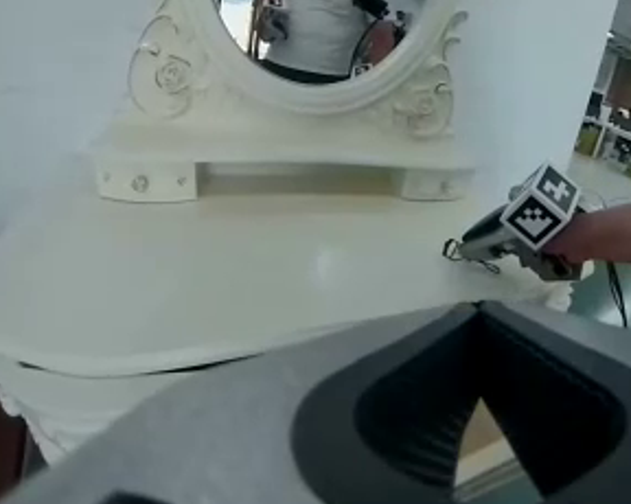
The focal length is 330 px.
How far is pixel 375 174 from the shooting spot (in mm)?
723

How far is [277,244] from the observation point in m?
0.548

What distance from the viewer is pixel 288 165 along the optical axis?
715 millimetres

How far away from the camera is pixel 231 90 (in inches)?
23.98

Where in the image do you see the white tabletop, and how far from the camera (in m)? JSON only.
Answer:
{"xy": [239, 270], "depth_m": 0.496}

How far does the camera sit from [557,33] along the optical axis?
0.586m

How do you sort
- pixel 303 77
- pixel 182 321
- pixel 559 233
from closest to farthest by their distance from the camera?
pixel 559 233 → pixel 182 321 → pixel 303 77

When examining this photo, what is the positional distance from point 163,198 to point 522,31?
0.872 metres

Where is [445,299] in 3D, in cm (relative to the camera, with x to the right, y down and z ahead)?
(17.8, 7.4, 46.0)

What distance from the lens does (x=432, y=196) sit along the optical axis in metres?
0.677

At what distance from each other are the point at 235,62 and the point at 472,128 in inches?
22.34

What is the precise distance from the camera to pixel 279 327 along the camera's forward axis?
0.422m

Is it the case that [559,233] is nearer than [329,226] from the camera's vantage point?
Yes

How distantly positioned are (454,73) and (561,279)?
1.722ft

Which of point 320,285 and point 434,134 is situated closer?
point 320,285

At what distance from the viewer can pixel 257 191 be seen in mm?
665

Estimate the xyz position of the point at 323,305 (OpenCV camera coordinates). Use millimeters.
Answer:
(9, 68, 452)

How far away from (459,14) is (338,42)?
0.910 ft
